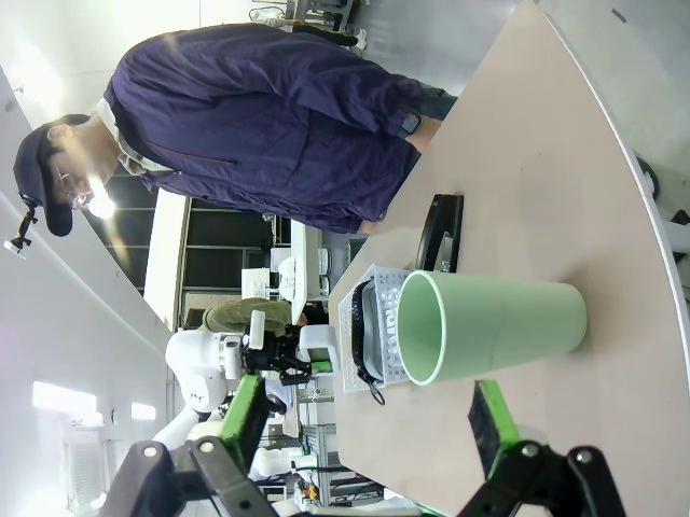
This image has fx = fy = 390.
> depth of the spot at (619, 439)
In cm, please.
Looks like 24.5 cm.
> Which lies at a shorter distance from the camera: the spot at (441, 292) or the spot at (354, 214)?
The spot at (441, 292) is closer to the camera.
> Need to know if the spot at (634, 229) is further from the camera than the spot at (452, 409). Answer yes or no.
No.
